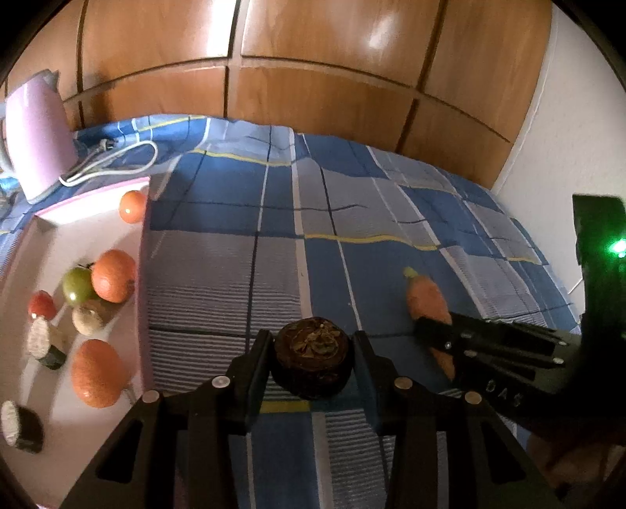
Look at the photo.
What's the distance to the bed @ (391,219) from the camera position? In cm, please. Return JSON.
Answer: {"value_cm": 28.1}
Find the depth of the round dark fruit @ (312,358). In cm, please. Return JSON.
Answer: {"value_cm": 10.2}
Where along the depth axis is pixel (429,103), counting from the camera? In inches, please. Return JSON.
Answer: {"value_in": 15.3}
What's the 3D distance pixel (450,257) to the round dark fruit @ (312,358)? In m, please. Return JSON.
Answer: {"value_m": 0.223}
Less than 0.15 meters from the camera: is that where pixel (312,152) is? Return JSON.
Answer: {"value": false}
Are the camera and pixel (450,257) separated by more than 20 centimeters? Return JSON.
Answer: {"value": true}
